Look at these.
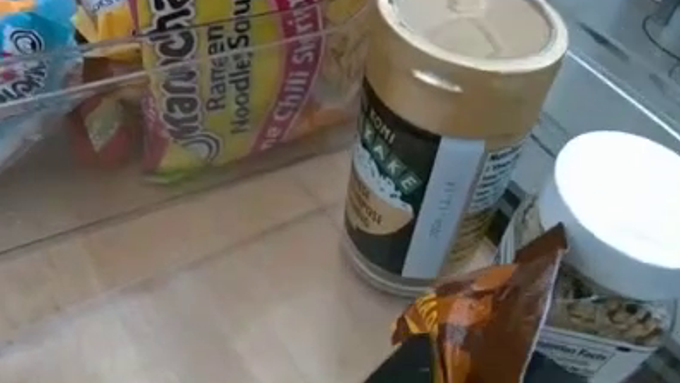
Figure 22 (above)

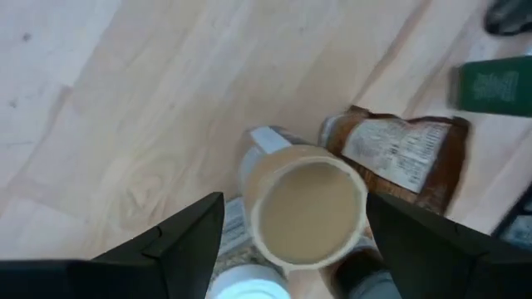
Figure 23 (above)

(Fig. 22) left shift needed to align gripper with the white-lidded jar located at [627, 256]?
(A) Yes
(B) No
B
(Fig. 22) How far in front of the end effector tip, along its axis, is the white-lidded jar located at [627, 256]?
16 mm.
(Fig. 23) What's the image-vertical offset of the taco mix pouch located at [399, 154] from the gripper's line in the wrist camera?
Up by 4 mm.
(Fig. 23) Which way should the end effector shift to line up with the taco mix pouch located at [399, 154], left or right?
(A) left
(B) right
B
